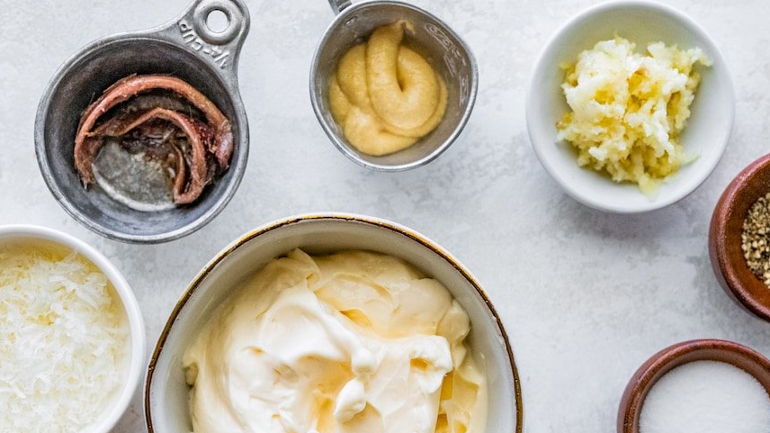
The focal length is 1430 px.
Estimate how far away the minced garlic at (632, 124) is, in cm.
48.6
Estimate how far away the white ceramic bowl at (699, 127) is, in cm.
49.0
